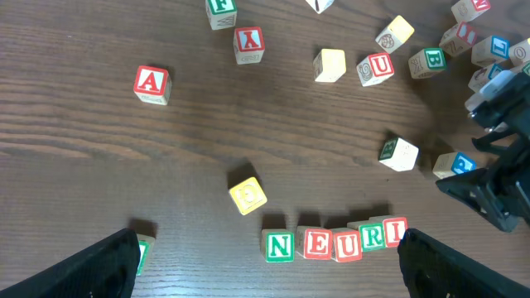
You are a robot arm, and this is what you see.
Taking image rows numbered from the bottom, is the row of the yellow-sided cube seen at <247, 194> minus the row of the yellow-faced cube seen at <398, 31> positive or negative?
negative
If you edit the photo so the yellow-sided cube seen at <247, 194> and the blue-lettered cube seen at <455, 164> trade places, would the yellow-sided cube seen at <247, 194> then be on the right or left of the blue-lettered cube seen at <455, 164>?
right
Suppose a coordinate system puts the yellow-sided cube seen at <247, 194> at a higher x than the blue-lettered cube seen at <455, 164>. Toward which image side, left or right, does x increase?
left
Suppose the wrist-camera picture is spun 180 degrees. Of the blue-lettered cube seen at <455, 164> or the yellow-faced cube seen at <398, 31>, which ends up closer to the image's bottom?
the yellow-faced cube
